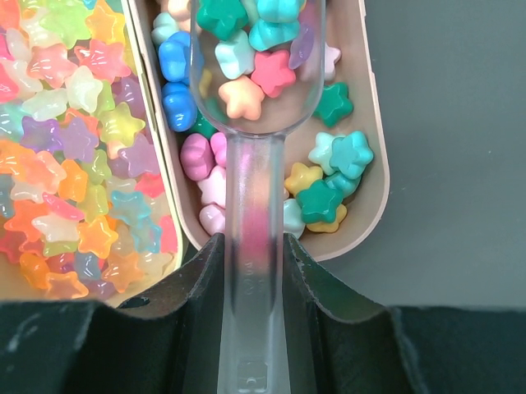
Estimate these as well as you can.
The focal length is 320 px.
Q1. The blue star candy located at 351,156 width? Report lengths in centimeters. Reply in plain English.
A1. From the image, the width of the blue star candy located at 351,156 is estimated at 2.1 centimeters.

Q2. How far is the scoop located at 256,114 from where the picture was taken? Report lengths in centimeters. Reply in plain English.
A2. Looking through the camera, the scoop located at 256,114 is about 12.1 centimeters away.

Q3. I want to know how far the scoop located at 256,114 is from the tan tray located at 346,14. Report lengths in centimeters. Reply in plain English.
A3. A straight line from the scoop located at 256,114 to the tan tray located at 346,14 would be 8.3 centimeters long.

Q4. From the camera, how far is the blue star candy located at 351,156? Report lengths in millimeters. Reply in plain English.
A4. In this image, the depth of the blue star candy located at 351,156 is roughly 158 millimeters.

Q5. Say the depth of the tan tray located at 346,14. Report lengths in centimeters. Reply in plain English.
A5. The distance from the camera to the tan tray located at 346,14 is 15.8 centimeters.

